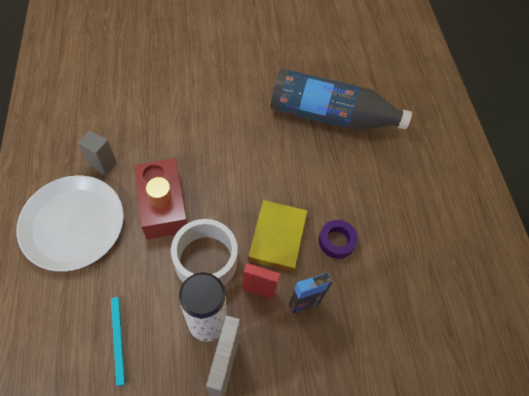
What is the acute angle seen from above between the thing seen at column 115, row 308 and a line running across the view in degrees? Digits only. 78
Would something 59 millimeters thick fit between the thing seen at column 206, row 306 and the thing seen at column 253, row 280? no
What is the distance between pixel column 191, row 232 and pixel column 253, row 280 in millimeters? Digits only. 119
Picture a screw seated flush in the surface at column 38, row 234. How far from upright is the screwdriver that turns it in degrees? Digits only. 0
